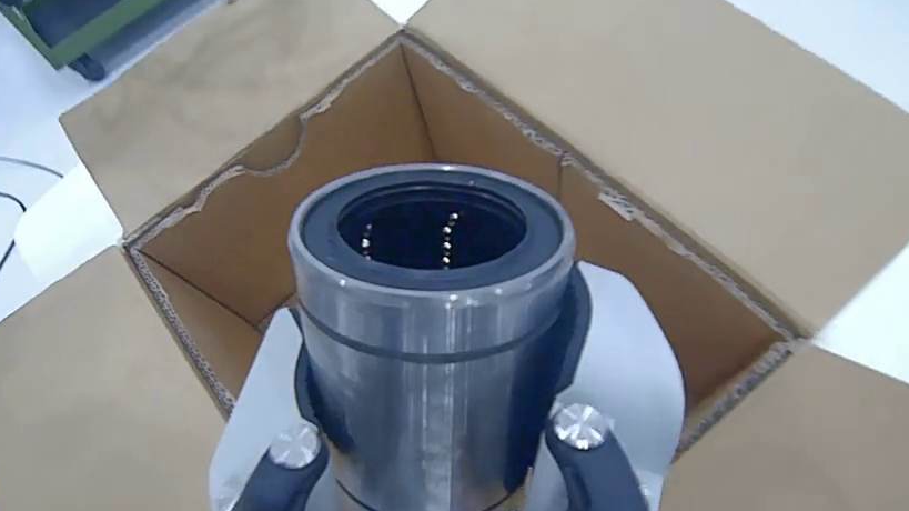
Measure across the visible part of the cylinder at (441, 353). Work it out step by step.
Real size ≈ 4.7 cm
Edges: (309, 371), (560, 337)
Size in the image = √((560 - 309)² + (371 - 337)²) = 253 px
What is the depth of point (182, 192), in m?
0.34
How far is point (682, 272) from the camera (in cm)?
26.5
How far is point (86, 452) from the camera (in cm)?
27.1
